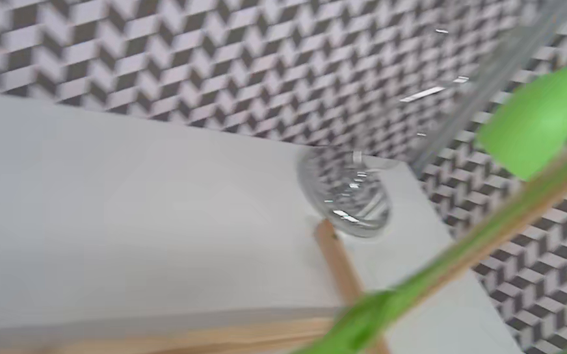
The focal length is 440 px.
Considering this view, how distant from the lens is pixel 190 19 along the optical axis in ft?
1.538

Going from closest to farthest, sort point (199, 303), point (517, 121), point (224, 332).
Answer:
point (224, 332) < point (199, 303) < point (517, 121)

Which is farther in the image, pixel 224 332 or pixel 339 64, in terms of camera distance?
pixel 339 64

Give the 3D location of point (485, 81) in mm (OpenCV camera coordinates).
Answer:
(320, -135, 740)

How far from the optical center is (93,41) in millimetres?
440

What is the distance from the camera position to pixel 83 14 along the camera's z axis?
0.420m

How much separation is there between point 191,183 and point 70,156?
0.420 ft

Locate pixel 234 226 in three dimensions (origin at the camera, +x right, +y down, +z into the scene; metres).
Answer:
(-0.054, 0.055, 0.482)

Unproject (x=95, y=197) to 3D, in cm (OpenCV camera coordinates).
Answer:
(-18.1, 2.2, 41.5)

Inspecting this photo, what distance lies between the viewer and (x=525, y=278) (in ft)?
2.215

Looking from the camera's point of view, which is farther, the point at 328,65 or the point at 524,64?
the point at 524,64

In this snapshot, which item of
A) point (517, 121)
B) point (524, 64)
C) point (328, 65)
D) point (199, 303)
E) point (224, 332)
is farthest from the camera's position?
point (524, 64)

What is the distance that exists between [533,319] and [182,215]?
1.809 feet

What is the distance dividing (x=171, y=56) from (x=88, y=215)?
189 mm

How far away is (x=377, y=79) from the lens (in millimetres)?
646

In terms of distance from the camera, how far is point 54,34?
42.0 cm

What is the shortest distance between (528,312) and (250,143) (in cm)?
48.5

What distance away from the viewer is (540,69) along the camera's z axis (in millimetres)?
692

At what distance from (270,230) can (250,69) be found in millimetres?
183

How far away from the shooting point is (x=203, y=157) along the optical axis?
535 millimetres

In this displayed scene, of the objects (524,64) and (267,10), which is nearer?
(267,10)

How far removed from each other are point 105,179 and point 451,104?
0.567 meters

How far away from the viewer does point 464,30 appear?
0.643 metres
